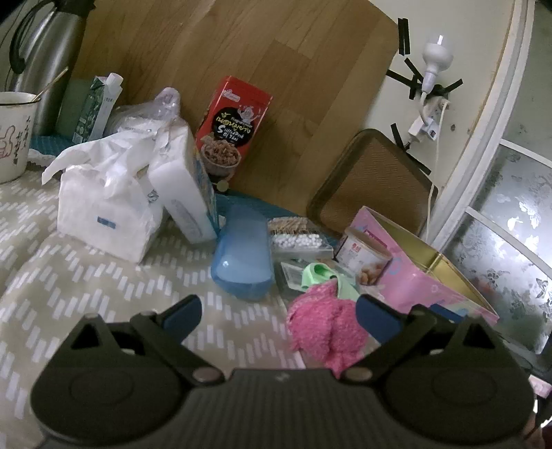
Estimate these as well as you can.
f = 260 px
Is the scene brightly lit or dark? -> Brightly lit
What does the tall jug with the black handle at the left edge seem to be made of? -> Shiny metal
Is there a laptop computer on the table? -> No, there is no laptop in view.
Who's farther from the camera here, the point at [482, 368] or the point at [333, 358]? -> The point at [333, 358].
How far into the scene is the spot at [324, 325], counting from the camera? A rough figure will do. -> 16 centimetres.
